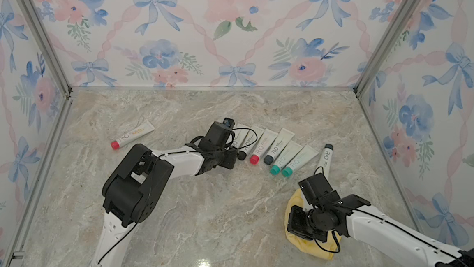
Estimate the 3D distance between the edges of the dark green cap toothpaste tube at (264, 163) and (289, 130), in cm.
17.1
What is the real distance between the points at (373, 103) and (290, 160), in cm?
46.0
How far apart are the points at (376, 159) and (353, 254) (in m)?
0.352
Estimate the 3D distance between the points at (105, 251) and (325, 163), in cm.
72.7
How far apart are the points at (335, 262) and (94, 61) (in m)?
1.032
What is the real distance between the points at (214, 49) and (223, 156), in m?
0.429
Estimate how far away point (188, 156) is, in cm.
71.7
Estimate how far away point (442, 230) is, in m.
0.855
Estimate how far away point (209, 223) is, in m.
0.895
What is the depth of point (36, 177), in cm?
103.7
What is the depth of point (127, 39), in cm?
109.4
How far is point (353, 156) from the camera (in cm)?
103.8
